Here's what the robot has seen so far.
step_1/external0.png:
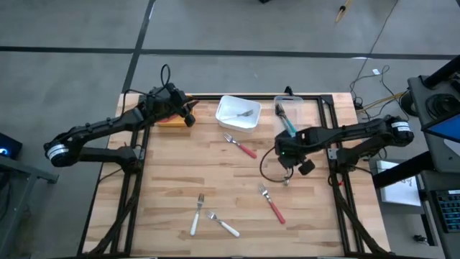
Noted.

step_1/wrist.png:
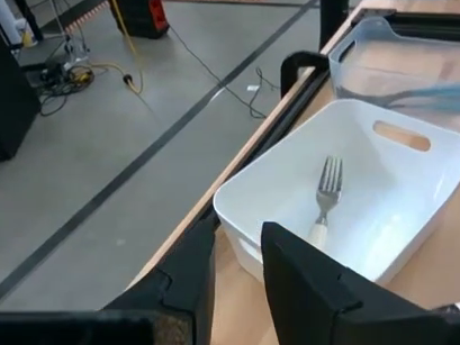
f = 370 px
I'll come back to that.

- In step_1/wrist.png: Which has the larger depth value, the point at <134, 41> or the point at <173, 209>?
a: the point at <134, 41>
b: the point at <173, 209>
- a: the point at <134, 41>
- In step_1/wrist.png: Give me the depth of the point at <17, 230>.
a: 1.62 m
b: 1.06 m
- a: 1.62 m
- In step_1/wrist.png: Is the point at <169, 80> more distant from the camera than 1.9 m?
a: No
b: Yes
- b: Yes
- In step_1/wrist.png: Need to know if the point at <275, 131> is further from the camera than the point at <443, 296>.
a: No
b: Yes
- b: Yes
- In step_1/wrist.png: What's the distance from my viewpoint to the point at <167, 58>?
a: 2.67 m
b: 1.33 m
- a: 2.67 m
